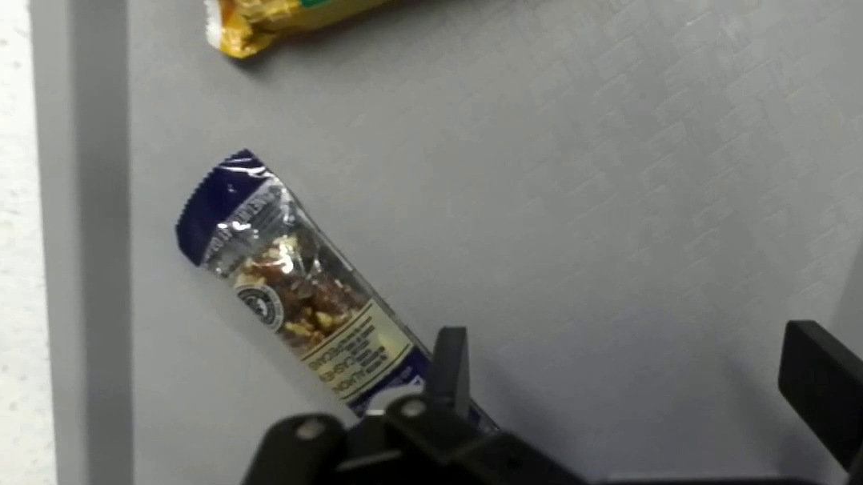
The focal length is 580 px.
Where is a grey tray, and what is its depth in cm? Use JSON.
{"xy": [590, 170], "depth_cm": 20.9}
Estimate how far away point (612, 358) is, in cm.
23.2
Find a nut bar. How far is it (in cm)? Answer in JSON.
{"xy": [248, 234], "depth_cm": 20.0}
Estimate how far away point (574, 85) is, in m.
0.200
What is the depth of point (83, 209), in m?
0.195
